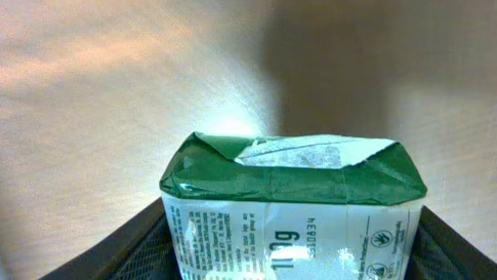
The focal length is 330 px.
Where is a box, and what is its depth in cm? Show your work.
Location: (293, 208)
Edges: (164, 206), (421, 206)
Size in pixels = 421 − 164 = 257 px
True size ≈ 5.3 cm
Distance = focal length × true size ÷ size in pixels = 330 × 5.3 ÷ 257 = 6.8 cm
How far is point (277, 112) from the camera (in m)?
0.156
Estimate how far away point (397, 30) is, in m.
0.142
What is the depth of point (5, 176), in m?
0.185
